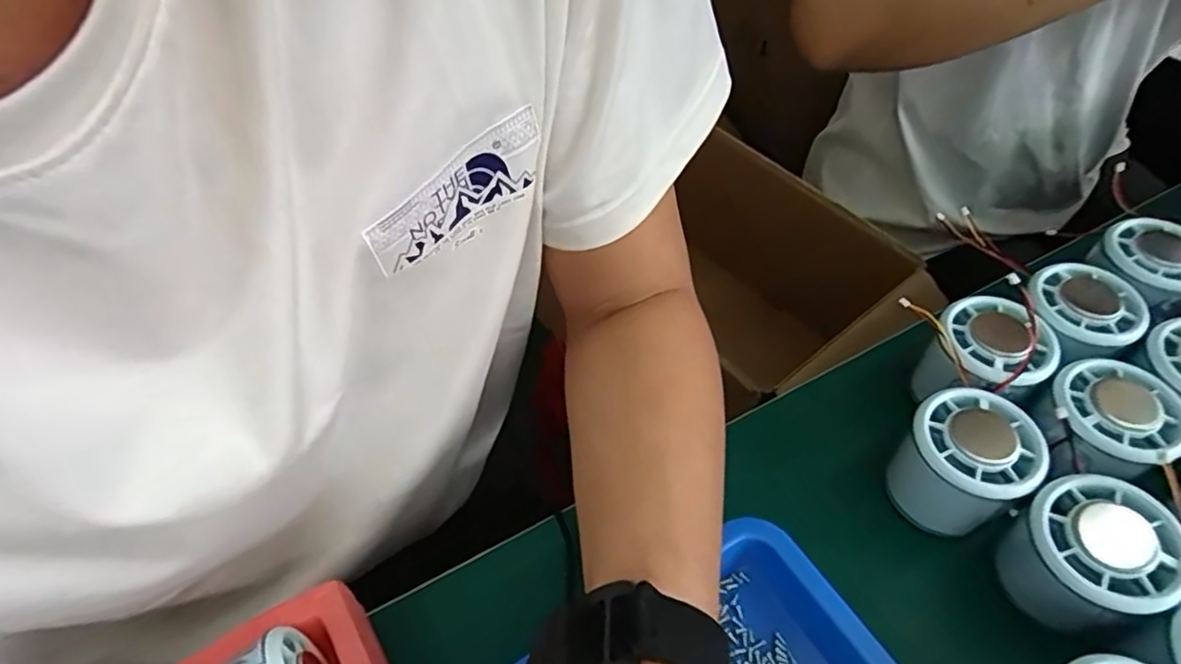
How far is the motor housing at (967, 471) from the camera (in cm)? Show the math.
Endpoints: (886, 468), (1049, 468)
True size ≈ 8.1 cm
Size in the image = 1049 - 886 = 163 px
Focal length ≈ 650 px
Distance from the camera = focal length · true size / size in the image = 650 · 8.1 / 163 = 32.3 cm
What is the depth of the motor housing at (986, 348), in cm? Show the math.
Endpoints: (917, 362), (1060, 362)
True size ≈ 7.9 cm
Size in the image = 1060 - 917 = 143 px
Distance from the camera = focal length · true size / size in the image = 650 · 7.9 / 143 = 35.9 cm
